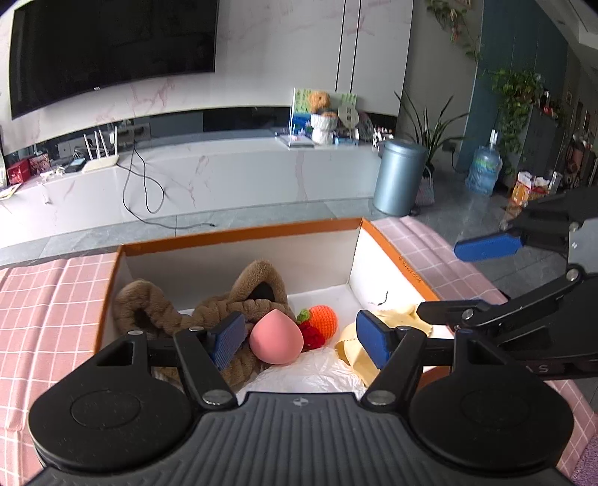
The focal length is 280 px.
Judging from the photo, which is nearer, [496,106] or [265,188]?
[265,188]

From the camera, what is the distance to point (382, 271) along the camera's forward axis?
32.0cm

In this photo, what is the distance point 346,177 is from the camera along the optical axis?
1516 millimetres

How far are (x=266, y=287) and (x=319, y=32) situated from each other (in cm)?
150.5

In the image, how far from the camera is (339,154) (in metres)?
1.421

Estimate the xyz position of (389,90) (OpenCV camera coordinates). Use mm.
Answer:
(573, -1009, 1498)

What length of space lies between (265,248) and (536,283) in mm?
1547

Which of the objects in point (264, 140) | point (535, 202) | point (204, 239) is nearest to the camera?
point (535, 202)

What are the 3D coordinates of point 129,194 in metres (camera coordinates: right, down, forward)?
(-0.826, -0.265, 1.158)

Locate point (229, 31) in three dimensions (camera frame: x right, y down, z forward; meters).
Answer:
(-0.350, -1.094, 1.052)

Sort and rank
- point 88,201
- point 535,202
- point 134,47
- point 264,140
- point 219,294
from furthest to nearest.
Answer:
point 264,140
point 88,201
point 134,47
point 219,294
point 535,202

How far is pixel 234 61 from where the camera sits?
1.167 m

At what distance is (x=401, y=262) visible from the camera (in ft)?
0.930

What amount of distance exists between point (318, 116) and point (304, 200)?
1.564 feet

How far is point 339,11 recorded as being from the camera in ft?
3.653

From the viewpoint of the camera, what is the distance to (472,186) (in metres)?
2.036

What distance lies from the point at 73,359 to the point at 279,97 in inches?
58.77

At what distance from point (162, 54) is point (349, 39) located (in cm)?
100.8

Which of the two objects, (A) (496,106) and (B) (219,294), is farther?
(A) (496,106)

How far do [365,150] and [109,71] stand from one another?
55.94 inches

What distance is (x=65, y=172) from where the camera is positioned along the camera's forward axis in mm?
1006

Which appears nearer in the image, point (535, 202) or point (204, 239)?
point (535, 202)

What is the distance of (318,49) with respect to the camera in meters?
1.244
